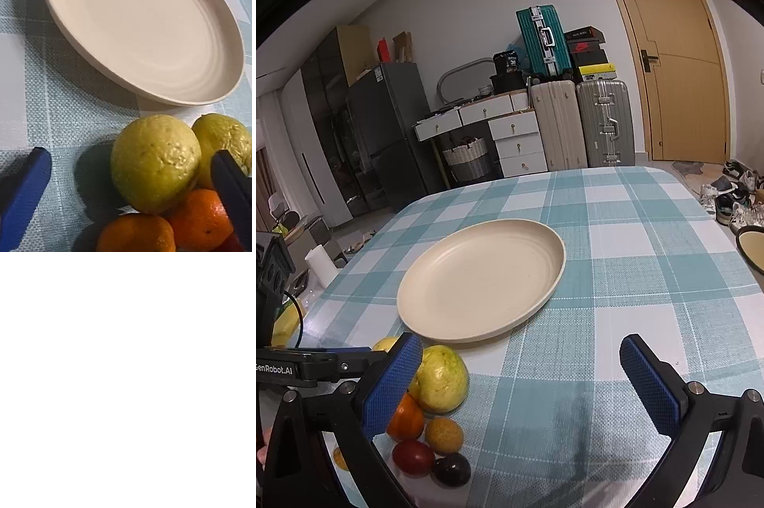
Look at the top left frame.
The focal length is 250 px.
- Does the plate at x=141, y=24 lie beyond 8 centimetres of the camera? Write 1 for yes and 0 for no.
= 1
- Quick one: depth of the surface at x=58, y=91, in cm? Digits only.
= 14.5
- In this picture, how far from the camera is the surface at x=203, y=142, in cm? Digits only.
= 14.5
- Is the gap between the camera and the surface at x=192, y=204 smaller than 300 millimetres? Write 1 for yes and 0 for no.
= 1
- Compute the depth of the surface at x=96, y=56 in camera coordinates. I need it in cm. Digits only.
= 13.0
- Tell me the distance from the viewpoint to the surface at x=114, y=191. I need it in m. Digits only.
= 0.143
